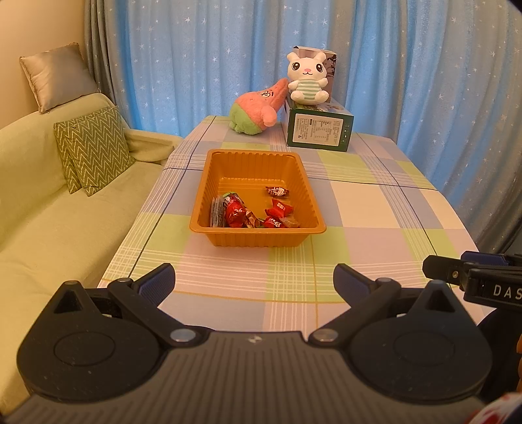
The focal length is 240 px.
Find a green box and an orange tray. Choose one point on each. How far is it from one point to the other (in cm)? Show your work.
Green box: at (323, 125), depth ≈ 69.6 cm
Orange tray: at (245, 173), depth ≈ 57.9 cm
Gap in the image plane ≈ 28.5 cm
Depth gap = 69.6 - 57.9 = 11.7 cm
Straight-line distance = √(gap in the image plane² + depth gap²) = √(28.5² + 11.7²) = 30.8 cm
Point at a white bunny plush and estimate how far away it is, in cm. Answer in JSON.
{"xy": [307, 72], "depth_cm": 64.4}
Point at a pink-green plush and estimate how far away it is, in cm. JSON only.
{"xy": [254, 111], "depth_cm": 73.5}
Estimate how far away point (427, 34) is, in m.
0.606
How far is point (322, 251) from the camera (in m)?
0.422
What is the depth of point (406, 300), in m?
0.078
